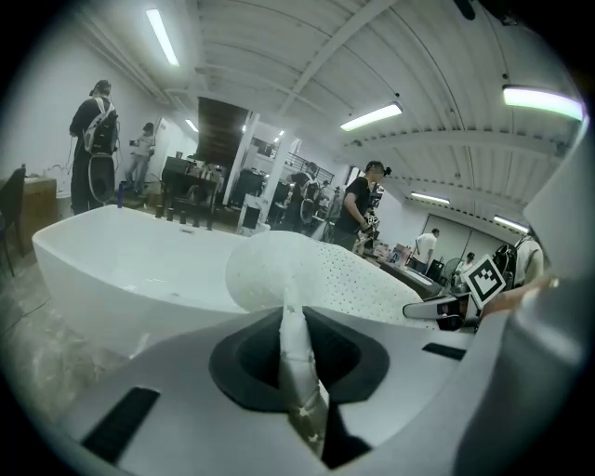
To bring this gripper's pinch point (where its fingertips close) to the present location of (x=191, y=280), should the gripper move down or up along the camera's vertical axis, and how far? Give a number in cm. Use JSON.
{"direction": "down", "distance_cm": 10.3}

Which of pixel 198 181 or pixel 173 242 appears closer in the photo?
pixel 173 242

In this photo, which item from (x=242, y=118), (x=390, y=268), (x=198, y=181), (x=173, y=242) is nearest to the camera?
(x=173, y=242)

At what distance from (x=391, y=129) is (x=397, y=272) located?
258.9 centimetres

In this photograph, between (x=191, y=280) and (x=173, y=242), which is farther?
(x=173, y=242)

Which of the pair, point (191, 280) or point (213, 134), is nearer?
point (191, 280)

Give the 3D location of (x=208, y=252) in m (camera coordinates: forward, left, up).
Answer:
(0.683, 0.450, -0.073)

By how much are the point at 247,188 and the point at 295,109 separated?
2.022 m

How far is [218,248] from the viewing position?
0.760 meters

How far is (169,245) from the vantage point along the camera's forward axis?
0.588m

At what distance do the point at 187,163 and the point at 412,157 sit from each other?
15.798 feet

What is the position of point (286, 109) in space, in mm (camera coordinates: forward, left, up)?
(2177, 121, 2557)

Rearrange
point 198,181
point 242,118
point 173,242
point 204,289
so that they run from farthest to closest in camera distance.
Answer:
point 242,118
point 198,181
point 173,242
point 204,289

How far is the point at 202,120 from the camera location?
254.7 centimetres

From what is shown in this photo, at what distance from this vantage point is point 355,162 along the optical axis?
347.4cm

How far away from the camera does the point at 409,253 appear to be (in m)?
0.961

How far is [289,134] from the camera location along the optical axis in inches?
106.43

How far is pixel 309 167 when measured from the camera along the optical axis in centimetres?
266.6

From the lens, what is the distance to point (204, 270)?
0.535 meters

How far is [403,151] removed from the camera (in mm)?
2213

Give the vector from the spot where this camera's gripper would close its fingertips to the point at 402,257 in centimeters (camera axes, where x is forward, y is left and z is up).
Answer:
(87.5, -89.5, -10.6)

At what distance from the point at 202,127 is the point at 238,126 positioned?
1.023m

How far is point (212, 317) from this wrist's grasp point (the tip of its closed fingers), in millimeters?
412

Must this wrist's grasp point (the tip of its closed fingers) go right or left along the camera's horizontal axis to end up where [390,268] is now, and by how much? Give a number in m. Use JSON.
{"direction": "right", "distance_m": 0.790}

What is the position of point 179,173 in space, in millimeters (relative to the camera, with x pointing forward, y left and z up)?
(1969, 2020, 1172)

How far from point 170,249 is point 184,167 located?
2.857 meters

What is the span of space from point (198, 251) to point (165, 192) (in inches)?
100.35
